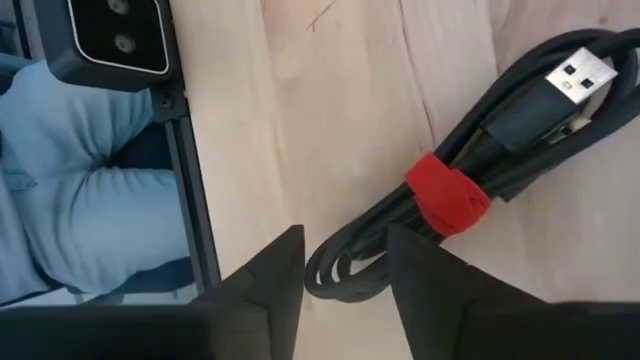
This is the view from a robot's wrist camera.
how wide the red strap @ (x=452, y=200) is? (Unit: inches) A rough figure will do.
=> Roughly 1 in
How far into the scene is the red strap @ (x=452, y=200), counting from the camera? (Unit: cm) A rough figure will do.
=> Roughly 11 cm
